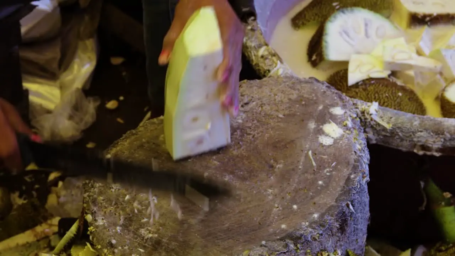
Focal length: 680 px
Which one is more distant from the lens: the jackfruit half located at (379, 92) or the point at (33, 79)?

Looks like the point at (33, 79).

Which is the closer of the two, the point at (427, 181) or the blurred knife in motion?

I'd say the blurred knife in motion.

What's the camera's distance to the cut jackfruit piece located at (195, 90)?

I'd estimate 87.2 cm.

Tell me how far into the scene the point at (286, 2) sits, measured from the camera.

I'd say 147.7 cm.

